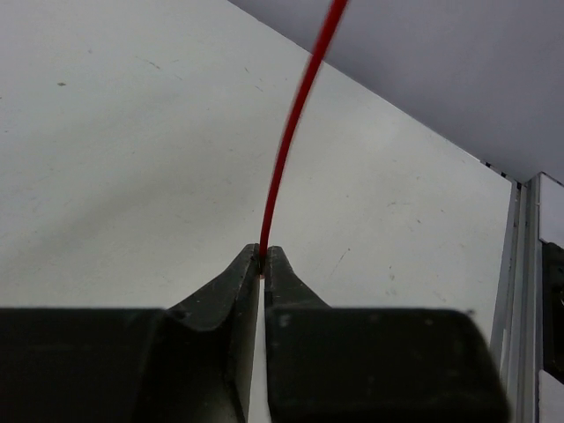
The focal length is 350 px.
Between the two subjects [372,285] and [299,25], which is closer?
[372,285]

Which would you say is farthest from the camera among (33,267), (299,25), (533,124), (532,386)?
(299,25)

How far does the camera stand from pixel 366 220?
36.6cm

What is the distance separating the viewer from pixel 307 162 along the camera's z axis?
0.396 metres

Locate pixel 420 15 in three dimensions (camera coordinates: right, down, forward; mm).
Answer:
(230, -316, 542)

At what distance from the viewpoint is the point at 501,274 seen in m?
0.385

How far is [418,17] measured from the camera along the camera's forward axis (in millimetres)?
545

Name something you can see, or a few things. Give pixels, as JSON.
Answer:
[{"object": "thin red cord", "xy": [292, 123]}]

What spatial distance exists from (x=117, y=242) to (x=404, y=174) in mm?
348

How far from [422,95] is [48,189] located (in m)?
0.579

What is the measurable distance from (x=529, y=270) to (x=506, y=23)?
0.356 metres

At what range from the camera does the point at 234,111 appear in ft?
1.354

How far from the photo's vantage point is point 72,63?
37.1cm

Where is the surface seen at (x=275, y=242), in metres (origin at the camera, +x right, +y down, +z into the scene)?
(0.000, 0.025, 0.308)

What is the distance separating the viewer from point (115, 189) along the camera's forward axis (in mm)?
288

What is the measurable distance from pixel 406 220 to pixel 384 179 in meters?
0.064

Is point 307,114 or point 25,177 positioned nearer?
point 25,177

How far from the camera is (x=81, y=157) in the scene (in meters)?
0.297
